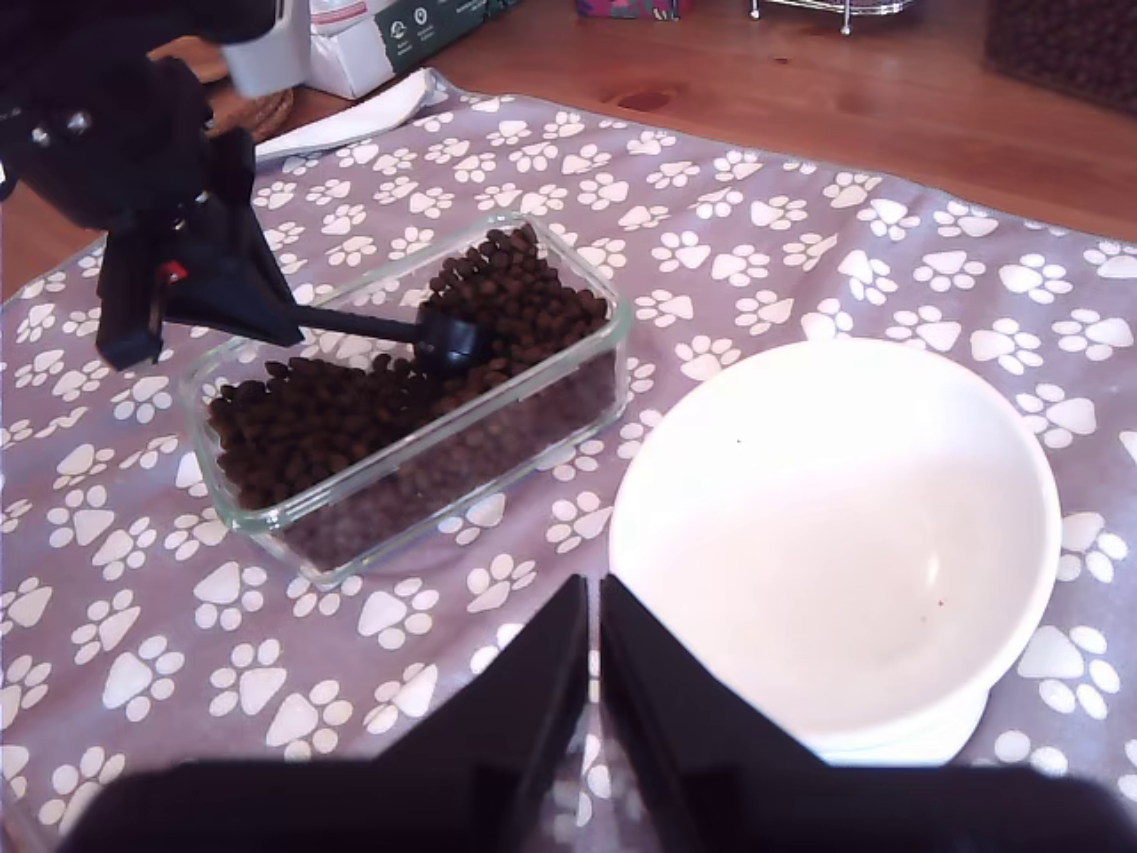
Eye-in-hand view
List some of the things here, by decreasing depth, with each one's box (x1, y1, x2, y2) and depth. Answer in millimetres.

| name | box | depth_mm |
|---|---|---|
| paw print tablecloth | [0, 89, 1137, 841] | 347 |
| rectangular glass container | [179, 213, 632, 586] | 328 |
| white bowl | [609, 339, 1061, 764] | 264 |

